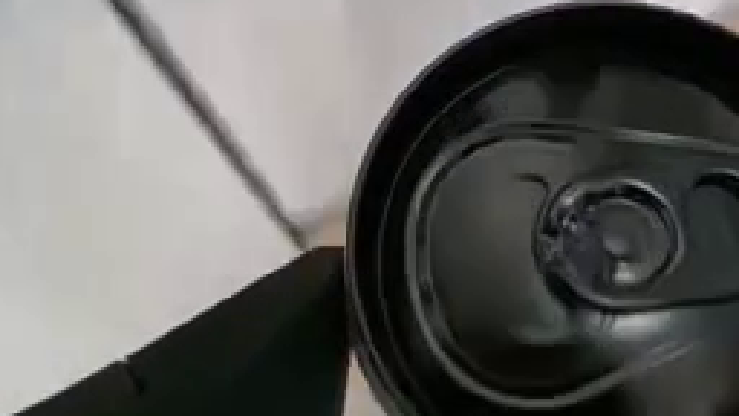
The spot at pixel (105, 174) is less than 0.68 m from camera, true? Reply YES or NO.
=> YES
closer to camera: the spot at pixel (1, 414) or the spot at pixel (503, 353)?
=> The spot at pixel (503, 353)
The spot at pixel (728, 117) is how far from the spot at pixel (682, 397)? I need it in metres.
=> 0.032 m
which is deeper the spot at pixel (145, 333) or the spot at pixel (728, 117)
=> The spot at pixel (145, 333)
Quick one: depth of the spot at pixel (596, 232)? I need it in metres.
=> 0.095 m
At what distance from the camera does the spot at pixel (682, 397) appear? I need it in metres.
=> 0.090 m
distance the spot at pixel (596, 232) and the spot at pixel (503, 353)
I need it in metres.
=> 0.016 m
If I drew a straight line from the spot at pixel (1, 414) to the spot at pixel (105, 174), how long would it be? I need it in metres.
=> 0.082 m
